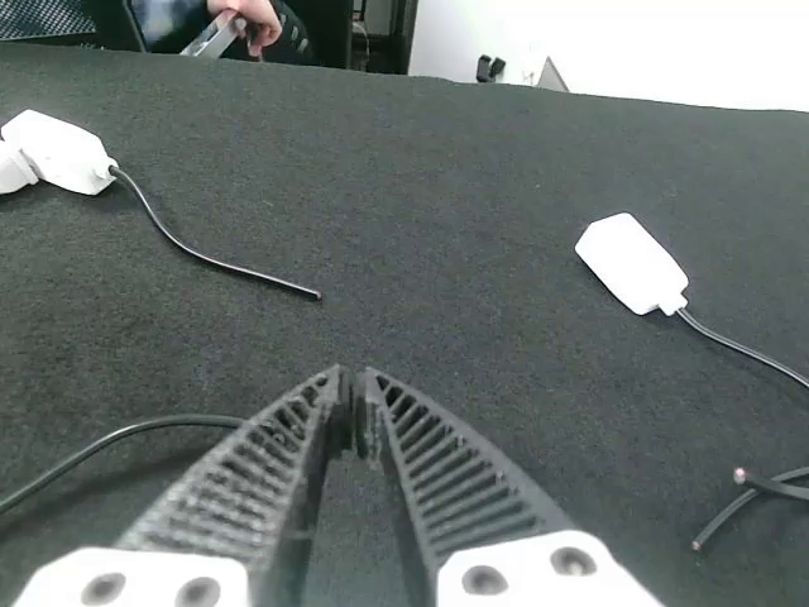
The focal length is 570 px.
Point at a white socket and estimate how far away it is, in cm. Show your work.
Position in the image: (632, 264)
Edges: (591, 224), (677, 310)
Apparent span = sqrt((677 - 591)**2 + (310 - 224)**2) = 122 px
Actual span ~ 5.6 cm
Distance = focal length * actual span / apparent span = 570 * 5.6 / 122 = 26.2 cm
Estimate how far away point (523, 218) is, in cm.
30.4
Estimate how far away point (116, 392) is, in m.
0.219
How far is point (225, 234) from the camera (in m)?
0.280
